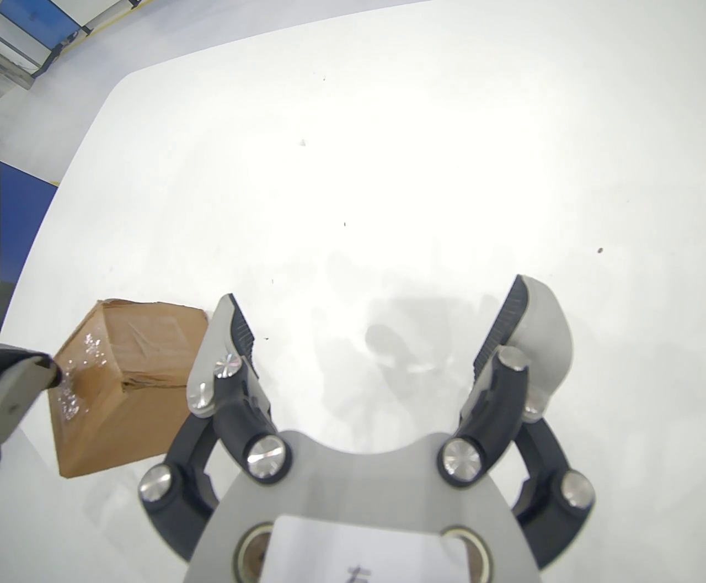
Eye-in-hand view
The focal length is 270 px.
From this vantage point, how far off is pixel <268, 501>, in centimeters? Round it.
5 cm
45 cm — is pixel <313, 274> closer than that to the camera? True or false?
True
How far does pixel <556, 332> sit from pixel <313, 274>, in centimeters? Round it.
17 cm
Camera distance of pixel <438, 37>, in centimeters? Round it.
24 cm
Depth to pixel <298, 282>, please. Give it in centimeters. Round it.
22 cm
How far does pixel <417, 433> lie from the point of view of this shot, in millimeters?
161 mm
